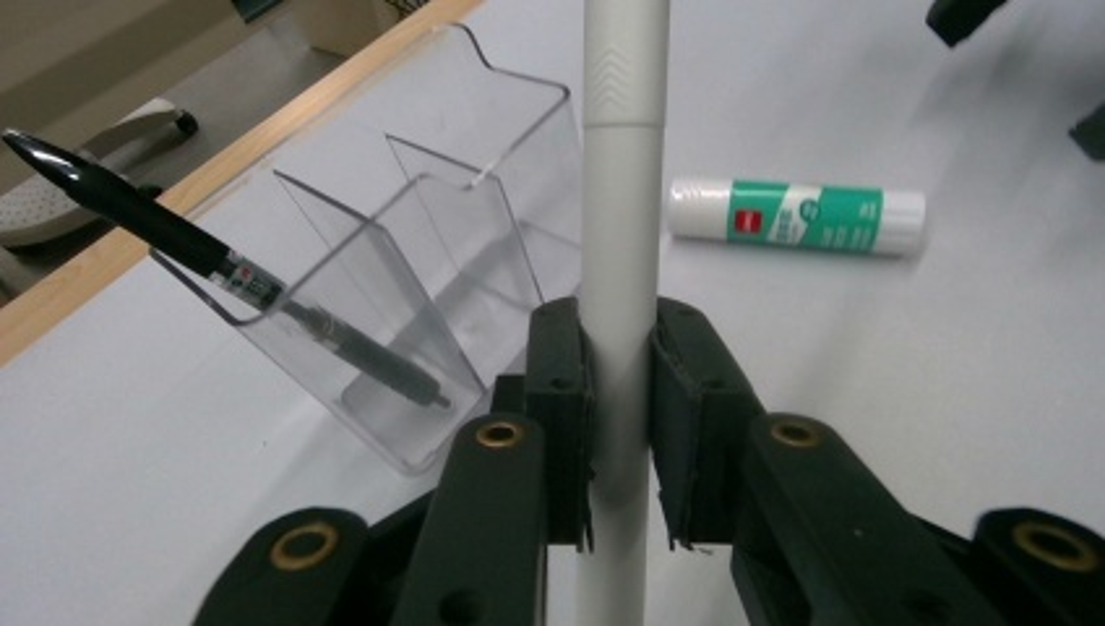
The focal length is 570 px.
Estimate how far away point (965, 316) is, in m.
0.206
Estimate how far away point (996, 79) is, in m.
0.276
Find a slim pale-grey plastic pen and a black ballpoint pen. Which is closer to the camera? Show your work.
Slim pale-grey plastic pen: pixel (624, 196), depth ≈ 8.2 cm
Black ballpoint pen: pixel (196, 241), depth ≈ 16.1 cm
Depths: 8.2 < 16.1
Closer: slim pale-grey plastic pen
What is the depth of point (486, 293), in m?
0.200
